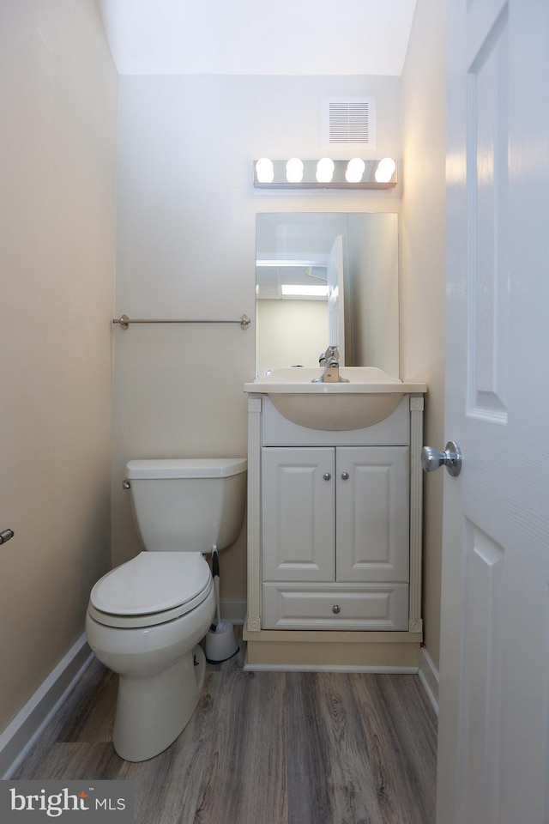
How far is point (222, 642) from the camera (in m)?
1.501
